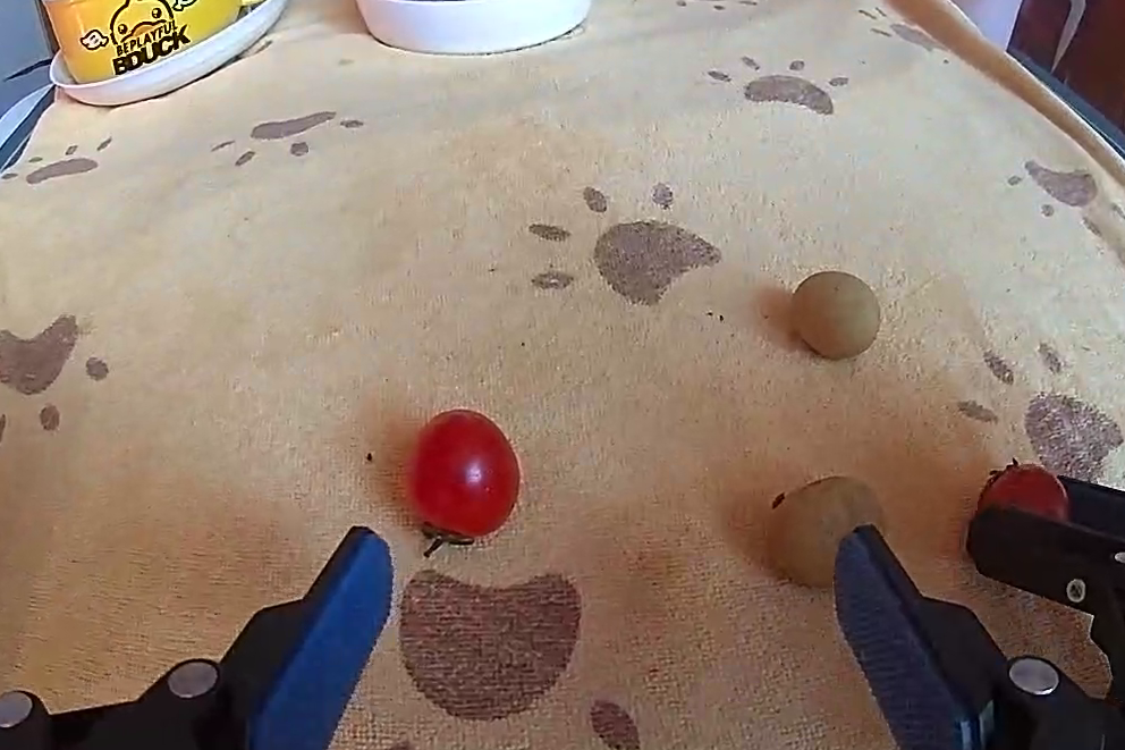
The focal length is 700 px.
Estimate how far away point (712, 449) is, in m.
0.188
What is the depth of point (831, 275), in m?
0.206
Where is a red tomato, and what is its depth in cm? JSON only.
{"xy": [466, 470], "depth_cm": 15.3}
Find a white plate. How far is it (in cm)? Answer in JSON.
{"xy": [189, 65], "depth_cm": 32.5}
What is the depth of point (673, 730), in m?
0.136
